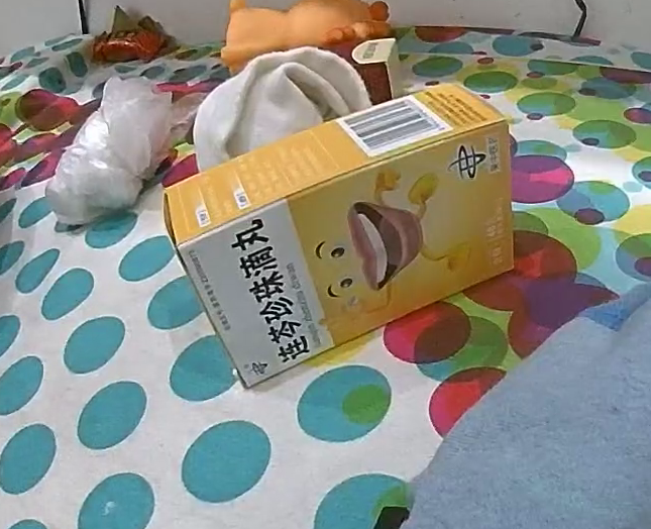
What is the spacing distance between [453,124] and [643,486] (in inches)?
3.98

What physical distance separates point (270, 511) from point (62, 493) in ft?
0.221

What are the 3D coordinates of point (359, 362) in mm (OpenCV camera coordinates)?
(9, 26, 165)

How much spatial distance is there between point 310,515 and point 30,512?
88 millimetres

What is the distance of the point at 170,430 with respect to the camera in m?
0.165

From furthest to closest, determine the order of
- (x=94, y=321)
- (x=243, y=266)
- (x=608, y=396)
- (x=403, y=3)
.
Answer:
(x=403, y=3)
(x=94, y=321)
(x=243, y=266)
(x=608, y=396)

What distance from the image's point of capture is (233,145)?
0.191m

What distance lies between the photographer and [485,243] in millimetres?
167

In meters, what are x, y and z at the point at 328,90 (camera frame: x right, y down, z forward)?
(-0.001, -0.055, 0.194)

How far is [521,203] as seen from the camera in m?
0.200

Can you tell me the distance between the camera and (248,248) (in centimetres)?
14.3

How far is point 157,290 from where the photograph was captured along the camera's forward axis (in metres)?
0.213

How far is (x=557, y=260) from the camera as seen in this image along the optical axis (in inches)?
6.91

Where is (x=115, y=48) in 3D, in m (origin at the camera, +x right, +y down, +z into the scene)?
(-0.165, -0.162, 0.432)

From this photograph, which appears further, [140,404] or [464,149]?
[140,404]

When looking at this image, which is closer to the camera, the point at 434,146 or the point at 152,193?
the point at 434,146

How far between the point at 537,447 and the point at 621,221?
12.6cm

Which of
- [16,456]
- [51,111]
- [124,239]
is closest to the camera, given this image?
[16,456]

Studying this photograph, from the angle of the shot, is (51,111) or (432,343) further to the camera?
(51,111)

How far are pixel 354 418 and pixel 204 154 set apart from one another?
0.110 meters

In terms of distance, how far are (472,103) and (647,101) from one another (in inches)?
5.20

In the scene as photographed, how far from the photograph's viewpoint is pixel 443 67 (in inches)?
11.62

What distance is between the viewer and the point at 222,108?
0.198 metres
